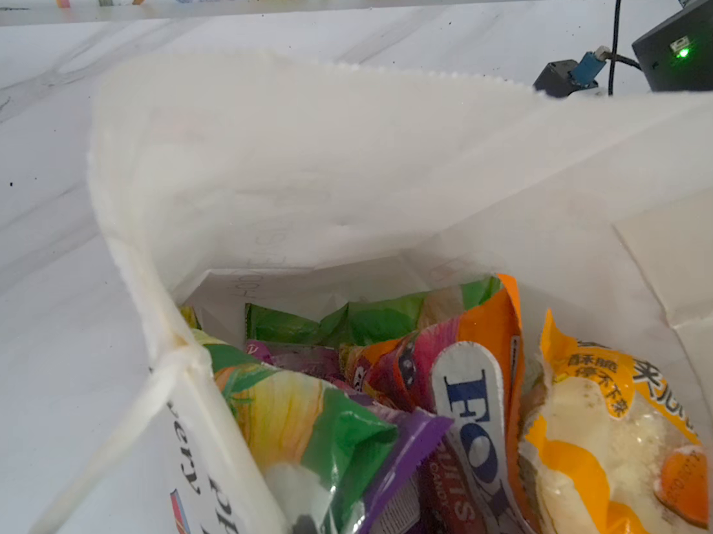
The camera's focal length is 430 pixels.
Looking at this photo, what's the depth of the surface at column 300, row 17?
47.1 cm

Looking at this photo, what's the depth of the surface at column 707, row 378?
16.8 cm

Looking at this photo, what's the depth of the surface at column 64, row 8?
39.9 cm

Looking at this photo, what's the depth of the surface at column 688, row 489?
15.7 cm

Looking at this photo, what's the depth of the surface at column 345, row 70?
7.7 cm

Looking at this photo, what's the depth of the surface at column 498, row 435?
14.4 cm

